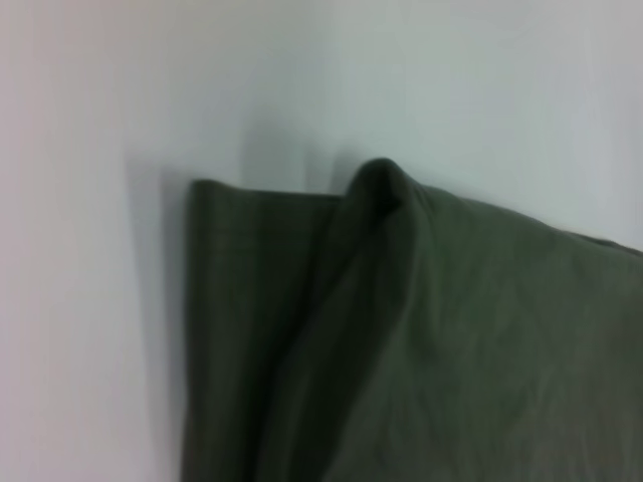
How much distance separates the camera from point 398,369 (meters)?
Roughly 0.226 m.
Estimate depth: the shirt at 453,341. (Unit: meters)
Depth: 0.258 m.
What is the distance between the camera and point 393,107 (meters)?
About 0.263 m from the camera.
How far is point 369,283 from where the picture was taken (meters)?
The camera is 0.198 m from point 369,283.
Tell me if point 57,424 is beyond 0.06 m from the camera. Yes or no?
Yes.
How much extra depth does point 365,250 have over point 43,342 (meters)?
I'd say 0.049 m.
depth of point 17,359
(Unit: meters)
Roughly 0.148 m from the viewpoint.
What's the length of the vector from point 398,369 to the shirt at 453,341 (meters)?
Close to 0.043 m.
